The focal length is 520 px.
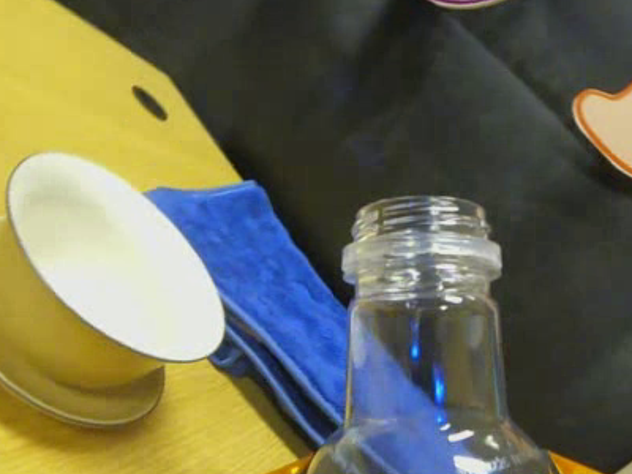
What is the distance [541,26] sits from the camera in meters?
0.47

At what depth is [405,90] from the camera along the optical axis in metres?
0.53

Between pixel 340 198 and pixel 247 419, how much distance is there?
33.6 cm

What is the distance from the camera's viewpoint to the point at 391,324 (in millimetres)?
110

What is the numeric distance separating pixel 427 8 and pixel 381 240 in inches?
20.74

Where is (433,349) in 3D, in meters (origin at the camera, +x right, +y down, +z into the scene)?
(0.025, 0.029, 0.106)

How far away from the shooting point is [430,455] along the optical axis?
96 mm

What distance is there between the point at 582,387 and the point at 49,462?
0.47 meters

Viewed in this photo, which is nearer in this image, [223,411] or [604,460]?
[223,411]

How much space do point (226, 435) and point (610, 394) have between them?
1.266 ft

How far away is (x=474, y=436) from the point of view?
0.10 m

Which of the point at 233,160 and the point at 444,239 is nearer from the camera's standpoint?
the point at 444,239

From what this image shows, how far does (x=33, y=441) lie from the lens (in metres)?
0.15

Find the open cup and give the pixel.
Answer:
(95,285)

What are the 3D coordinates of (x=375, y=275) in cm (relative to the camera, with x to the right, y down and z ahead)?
(1.4, 1.0, 11.5)

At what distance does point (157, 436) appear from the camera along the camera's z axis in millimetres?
211

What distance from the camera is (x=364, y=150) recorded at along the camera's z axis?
0.55m

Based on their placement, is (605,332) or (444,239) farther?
(605,332)
